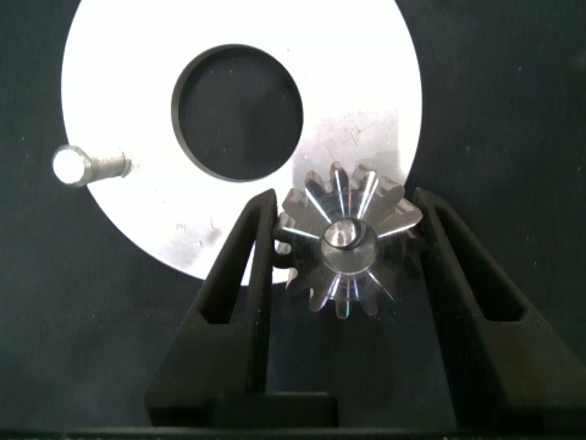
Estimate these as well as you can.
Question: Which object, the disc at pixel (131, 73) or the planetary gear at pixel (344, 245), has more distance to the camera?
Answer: disc

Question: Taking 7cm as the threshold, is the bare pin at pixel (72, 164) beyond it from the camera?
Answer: Yes.

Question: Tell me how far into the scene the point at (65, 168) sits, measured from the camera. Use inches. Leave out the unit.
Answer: 5.2

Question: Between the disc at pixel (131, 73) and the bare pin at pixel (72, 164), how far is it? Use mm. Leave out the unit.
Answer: 42

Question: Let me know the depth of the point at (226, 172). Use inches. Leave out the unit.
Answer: 6.3

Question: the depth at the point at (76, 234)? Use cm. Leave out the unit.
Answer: 17.6

